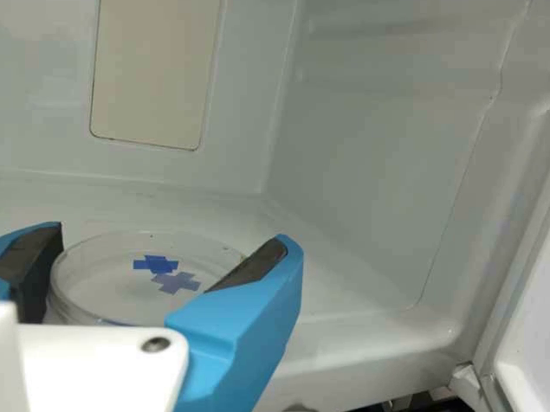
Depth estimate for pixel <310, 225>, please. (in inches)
The camera is 13.9 inches from pixel <310, 225>.
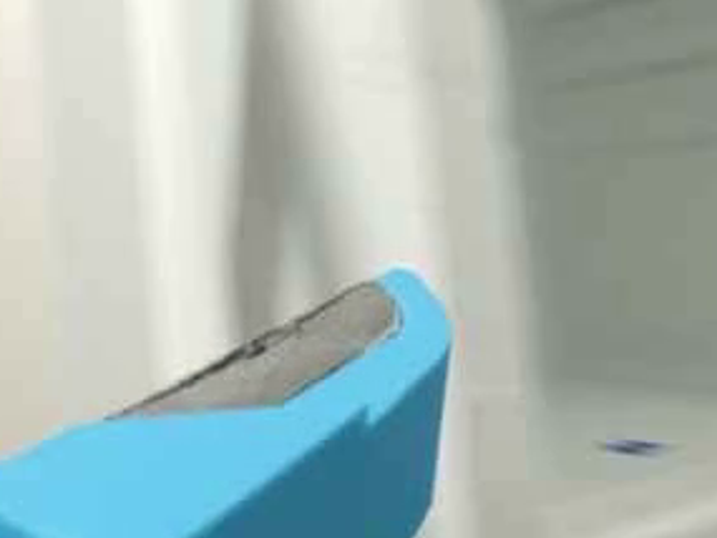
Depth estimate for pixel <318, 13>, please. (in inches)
The camera is 15.0 inches from pixel <318, 13>.
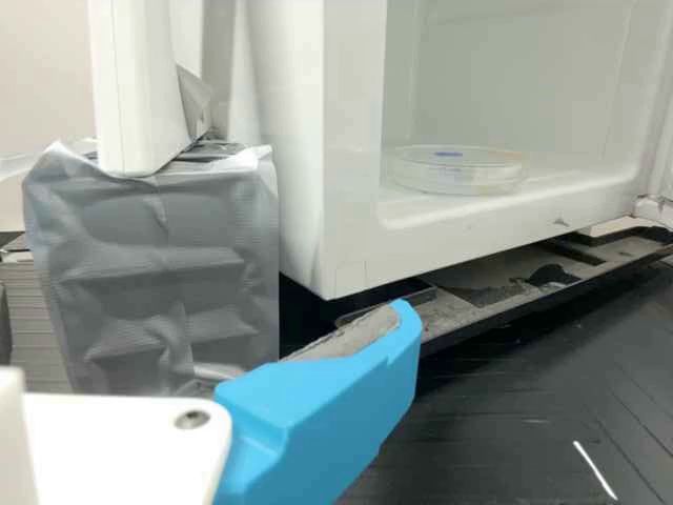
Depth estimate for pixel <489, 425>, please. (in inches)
The camera is 8.3 inches from pixel <489, 425>.
